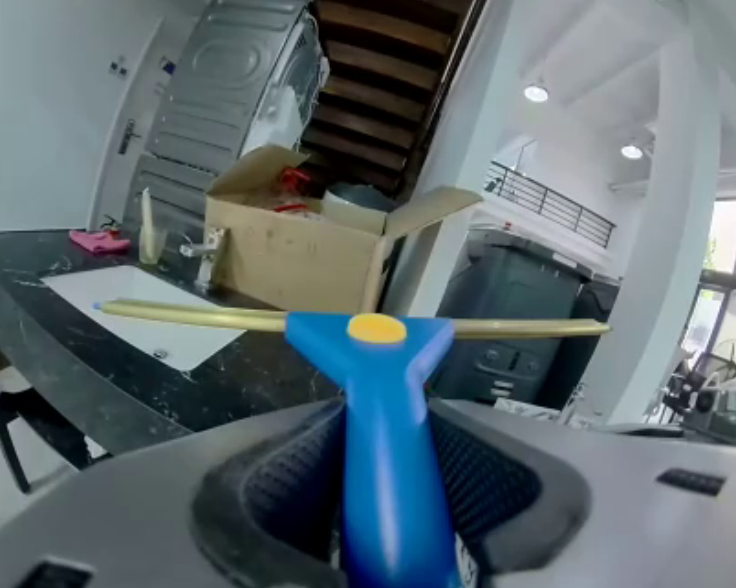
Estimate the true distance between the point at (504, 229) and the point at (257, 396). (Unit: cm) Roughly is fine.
104

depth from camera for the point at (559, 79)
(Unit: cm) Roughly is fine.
407

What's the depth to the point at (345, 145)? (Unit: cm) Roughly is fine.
226

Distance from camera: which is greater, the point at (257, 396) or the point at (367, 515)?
point at (257, 396)

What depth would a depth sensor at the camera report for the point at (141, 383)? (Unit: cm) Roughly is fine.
31

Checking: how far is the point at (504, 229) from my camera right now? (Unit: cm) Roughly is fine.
102

